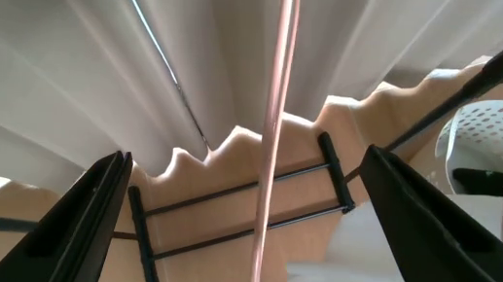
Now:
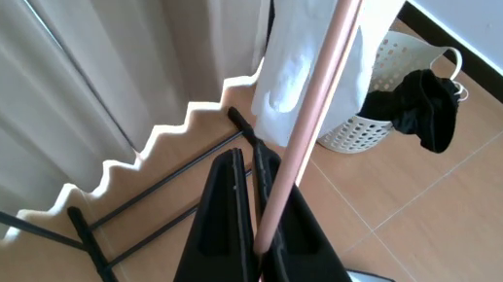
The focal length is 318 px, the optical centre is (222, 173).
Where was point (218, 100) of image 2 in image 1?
[313, 118]
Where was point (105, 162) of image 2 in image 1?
[175, 149]
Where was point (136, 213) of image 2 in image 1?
[192, 214]
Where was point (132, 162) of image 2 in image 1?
[202, 159]
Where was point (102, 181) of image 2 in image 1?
[168, 168]
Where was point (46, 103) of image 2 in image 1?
[135, 102]
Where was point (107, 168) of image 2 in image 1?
[176, 155]
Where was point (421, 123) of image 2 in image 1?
out of view
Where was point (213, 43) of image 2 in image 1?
[335, 71]
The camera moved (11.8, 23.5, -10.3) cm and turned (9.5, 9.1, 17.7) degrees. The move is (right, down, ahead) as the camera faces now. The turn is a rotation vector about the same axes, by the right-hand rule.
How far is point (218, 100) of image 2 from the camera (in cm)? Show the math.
Same point in image 1: (313, 118)
Lens distortion: small
Without the rotation = (313, 118) rotated by (-9.5, -9.1, -17.7) degrees = (248, 155)
Parallax in y = 155 - 100 = 55 px
Pixels from centre = 155 - 173 = -18 px
Depth = (focal length * move down - pixels from centre * move ahead) / parallax = (318 * 23.5 - (-18) * (-10.3)) / 55 = (7473 - 185.4) / 55 = 7287.6 / 55 = 132.5 cm
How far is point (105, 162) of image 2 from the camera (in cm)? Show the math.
Same point in image 1: (175, 149)
Lens distortion: small
Without the rotation = (175, 149) rotated by (-9.5, -9.1, -17.7) degrees = (125, 225)
Parallax in y = 225 - 162 = 63 px
Pixels from centre = 225 - 173 = 52 px
Depth = (focal length * move down - pixels from centre * move ahead) / parallax = (318 * 23.5 - 52 * (-10.3)) / 63 = (7473 - (-535.6)) / 63 = 8008.6 / 63 = 127.1 cm
